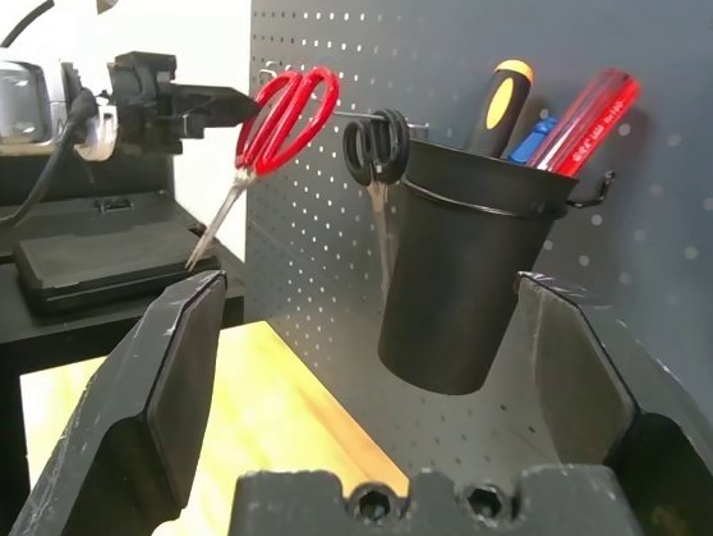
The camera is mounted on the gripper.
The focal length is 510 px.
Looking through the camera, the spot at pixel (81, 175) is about 53.9 inches away.
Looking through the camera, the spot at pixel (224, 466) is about 17.8 inches away.
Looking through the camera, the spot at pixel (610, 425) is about 3.4 inches away.
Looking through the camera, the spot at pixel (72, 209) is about 51.0 inches away.
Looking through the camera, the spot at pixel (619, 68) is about 10.3 inches away.
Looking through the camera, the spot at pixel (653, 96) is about 9.9 inches away.
